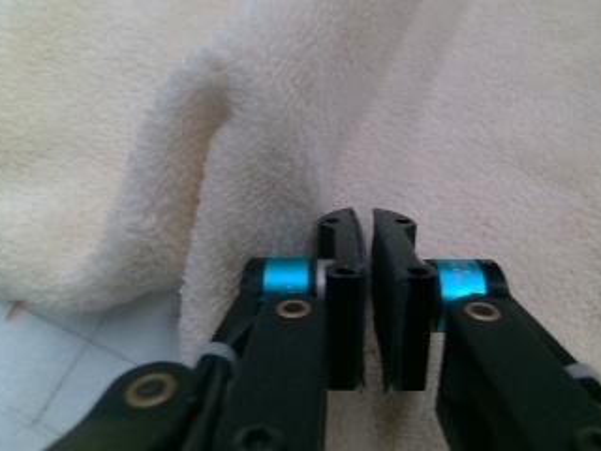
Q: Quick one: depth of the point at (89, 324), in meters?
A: Roughly 0.107 m
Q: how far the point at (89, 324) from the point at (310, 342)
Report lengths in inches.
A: Roughly 2.8 in
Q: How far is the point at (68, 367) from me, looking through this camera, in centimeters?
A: Roughly 10.3 cm
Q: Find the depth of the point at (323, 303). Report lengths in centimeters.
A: Roughly 7.2 cm
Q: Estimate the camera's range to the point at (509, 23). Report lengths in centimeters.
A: Roughly 15.8 cm
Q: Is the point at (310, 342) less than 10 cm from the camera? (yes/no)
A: Yes
